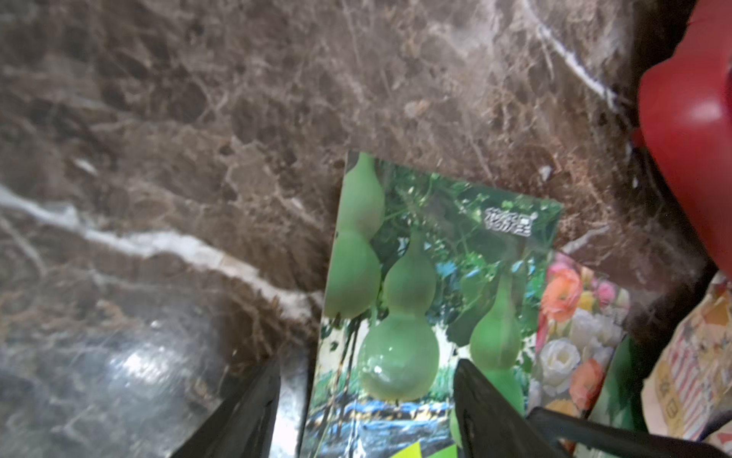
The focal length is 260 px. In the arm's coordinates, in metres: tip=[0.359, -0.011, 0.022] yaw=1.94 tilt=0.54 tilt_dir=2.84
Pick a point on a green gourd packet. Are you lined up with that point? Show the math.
Green gourd packet: at (416, 278)
Going straight down, the gripper lands at: (353, 356)
Error right in the picture ≈ 0.030 m
Error up in the picture ≈ 0.029 m
Picture right, in the arm's axes = (cos(yaw), sin(yaw)) = (cos(1.94), sin(1.94)) = (-0.361, 0.933)
Picture up, in the arm's axes = (-sin(yaw), cos(yaw)) = (-0.933, -0.361)
Move = error right × picture right + error up × picture up = 0.030 × (-0.361, 0.933) + 0.029 × (-0.933, -0.361) = (-0.038, 0.018) m
Target = tip + move = (0.359, -0.011) + (-0.038, 0.018) = (0.321, 0.007) m
Distance to move = √((-0.038)² + 0.018²) = 0.042 m
Lined up (within 0.02 m)? 0.042 ≥ 0.02, so no
